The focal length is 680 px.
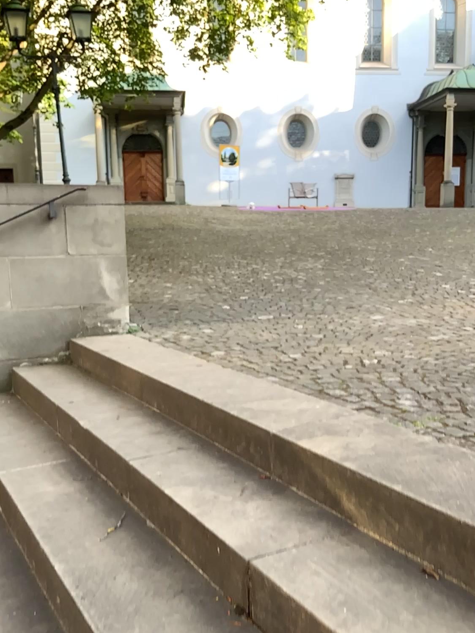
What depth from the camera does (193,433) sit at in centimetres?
257

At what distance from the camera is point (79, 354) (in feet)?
11.5

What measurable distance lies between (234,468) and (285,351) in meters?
1.34

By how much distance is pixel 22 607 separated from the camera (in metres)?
1.95

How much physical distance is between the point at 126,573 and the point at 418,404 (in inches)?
45.4

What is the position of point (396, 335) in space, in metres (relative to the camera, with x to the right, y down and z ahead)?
(0.87, 0.10, 3.68)

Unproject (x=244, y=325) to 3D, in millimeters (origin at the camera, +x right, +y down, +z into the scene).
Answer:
(40, 55, 3971)

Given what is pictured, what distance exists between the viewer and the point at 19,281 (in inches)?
160

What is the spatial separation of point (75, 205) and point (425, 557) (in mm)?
3234

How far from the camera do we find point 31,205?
406cm

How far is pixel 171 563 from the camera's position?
184 centimetres

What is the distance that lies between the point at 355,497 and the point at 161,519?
0.61m

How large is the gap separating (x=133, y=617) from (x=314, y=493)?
60cm

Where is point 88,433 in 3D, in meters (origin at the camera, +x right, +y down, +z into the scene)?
(-0.58, 0.46, 2.65)

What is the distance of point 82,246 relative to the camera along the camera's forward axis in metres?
4.17

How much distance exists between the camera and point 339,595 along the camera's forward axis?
1.38 m

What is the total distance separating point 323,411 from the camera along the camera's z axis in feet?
7.13
